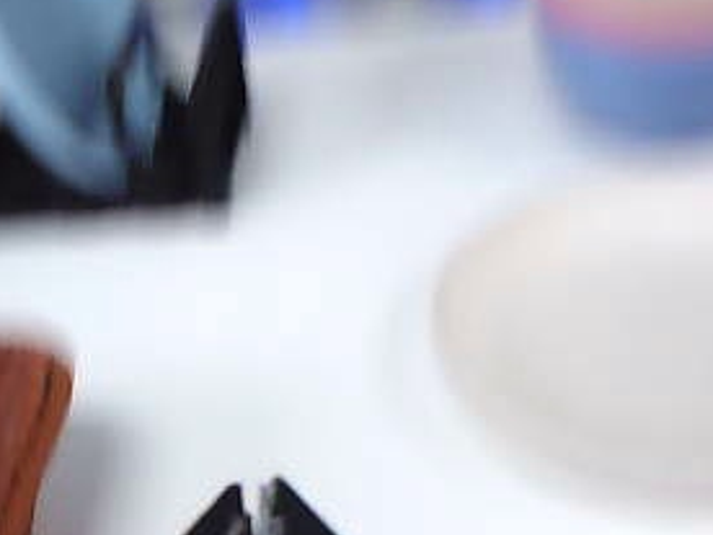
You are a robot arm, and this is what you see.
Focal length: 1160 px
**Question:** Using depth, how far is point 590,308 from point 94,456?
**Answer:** 227 millimeters

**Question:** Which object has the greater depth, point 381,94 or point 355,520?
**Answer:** Point 381,94

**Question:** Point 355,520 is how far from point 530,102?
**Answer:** 336 millimeters

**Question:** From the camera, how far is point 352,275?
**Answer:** 576 millimeters

